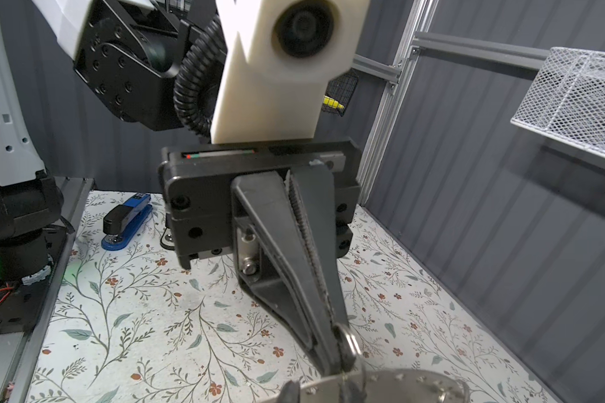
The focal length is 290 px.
Operator: Where in the image do you see the blue-and-black stapler, and how far from the camera (in meters)? It may not be in the frame, in which case answer 'NOT_FOUND'.
Robot: (x=128, y=221), 0.526 m
